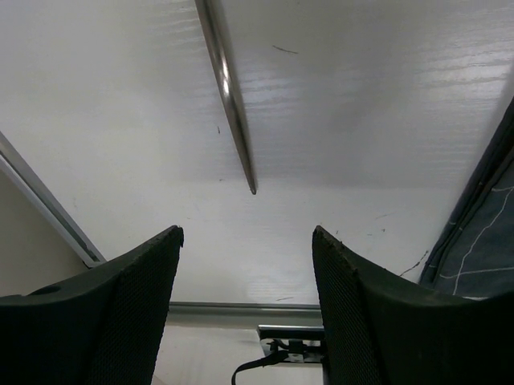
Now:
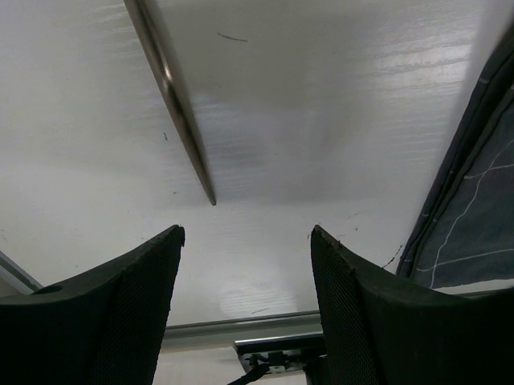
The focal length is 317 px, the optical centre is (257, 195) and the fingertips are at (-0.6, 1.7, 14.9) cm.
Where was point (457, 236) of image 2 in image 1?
[482, 246]
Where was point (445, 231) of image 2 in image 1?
[470, 240]
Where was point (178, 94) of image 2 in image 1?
[235, 97]
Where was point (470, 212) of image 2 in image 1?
[496, 224]
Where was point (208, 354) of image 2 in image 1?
[232, 334]
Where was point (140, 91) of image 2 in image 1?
[202, 90]
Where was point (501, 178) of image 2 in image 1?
out of view
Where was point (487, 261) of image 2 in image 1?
[512, 276]
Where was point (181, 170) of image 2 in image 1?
[229, 160]
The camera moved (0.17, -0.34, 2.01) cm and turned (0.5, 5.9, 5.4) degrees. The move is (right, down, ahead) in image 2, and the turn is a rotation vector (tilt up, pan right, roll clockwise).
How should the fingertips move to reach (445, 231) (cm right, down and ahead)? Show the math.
Match in image 1: (470, 240)
Lens distortion: small, but the parallax is too slight for a reliable depth
Depth by eye ~ 19.8 cm
Right of the camera ~ 11.9 cm
Down from the camera ~ 2.3 cm
Offset = (right, down, depth) - fingertips = (11.9, 2.3, 19.8) - (-0.6, 1.7, 14.9) = (12.5, 0.6, 4.9) cm
If I closed now, would that point be between the fingertips? no
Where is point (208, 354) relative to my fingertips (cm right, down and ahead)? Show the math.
Match in image 1: (232, 334)
Lens distortion: small
Without the rotation = (232, 334) rotated by (-0.5, -5.9, -5.4) degrees = (212, 342)
Shift in y = 342 - 354 = -12 px
Pixels from centre = 342 - 195 = 147 px
Depth = (focal length * move down - pixels from centre * move ahead) / shift = (317 * (-0.34) - 147 * 2.01) / (-12) = (-107.78 - 295.47) / (-12) = -403.25 / (-12) = 33.6 cm
Right of the camera ~ -5.2 cm
Down from the camera ~ 17.1 cm
Offset = (right, down, depth) - fingertips = (-5.2, 17.1, 33.6) - (-0.6, 1.7, 14.9) = (-4.6, 15.4, 18.7) cm
If I closed now, would that point be between the fingertips? no
